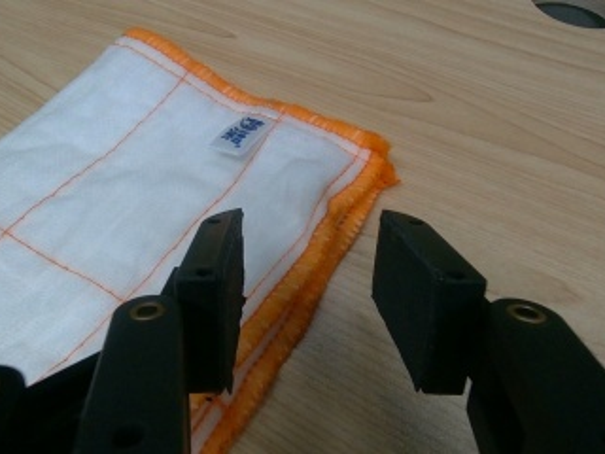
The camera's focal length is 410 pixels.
lens-to-blue label seen at x=237, y=135 distance (inches):
5.8
distance between the cloth seen at x=87, y=199 and pixel x=534, y=103 (inches):
7.0
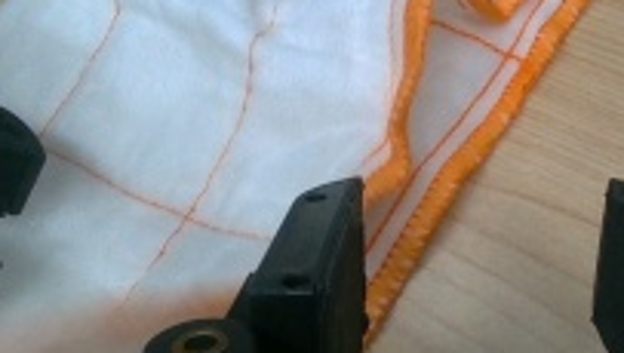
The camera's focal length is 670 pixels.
lens-to-orange hem seen at x=484, y=136 distance (inches):
6.5
distance between the orange hem seen at x=484, y=136 and pixel x=465, y=121 (inches):
0.3
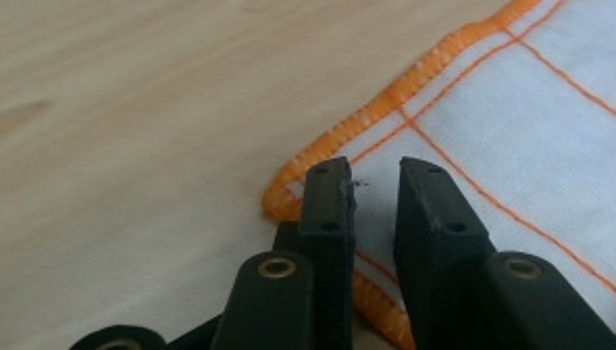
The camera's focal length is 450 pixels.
lens-to-pixel x=130, y=230 distance (inches):
4.5
distance between pixel x=325, y=286 and pixel x=107, y=146 (inches):
3.1
